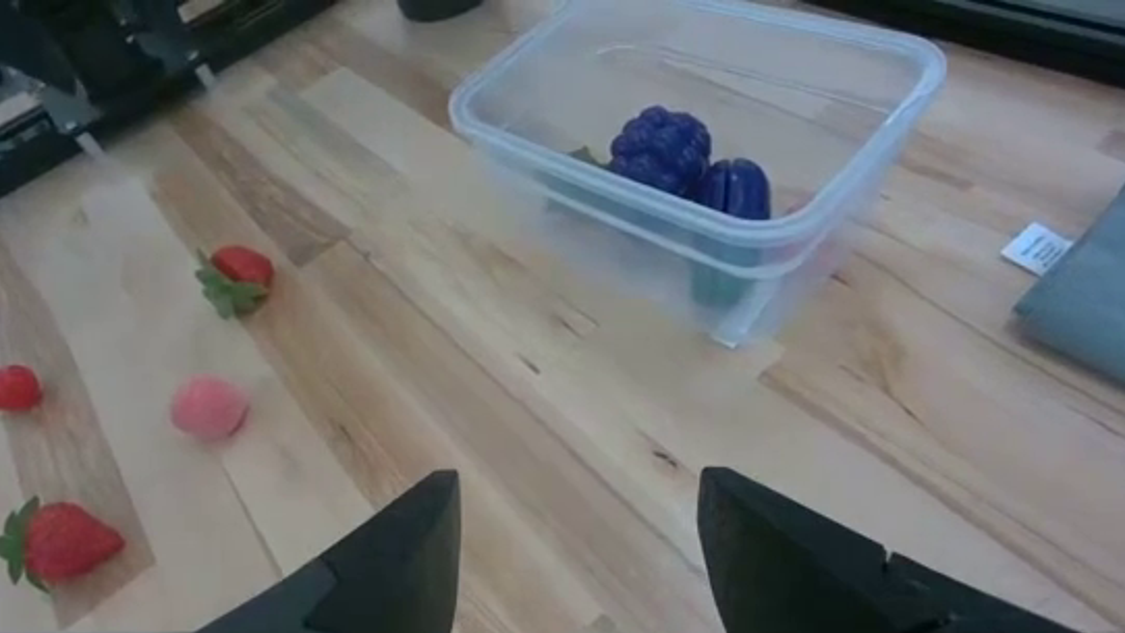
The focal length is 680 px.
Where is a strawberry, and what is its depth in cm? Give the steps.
Pixel: (55, 540)
Opposite edges: (22, 507), (81, 576)
Apparent size = sqrt((81 - 22)^2 + (576 - 507)^2) = 91 px
Actual size ≈ 3.9 cm
Depth = focal length * actual size / apparent size = 680 * 3.9 / 91 = 29.1 cm
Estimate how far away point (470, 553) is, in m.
0.263
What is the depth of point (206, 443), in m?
0.328
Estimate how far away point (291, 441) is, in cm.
31.7
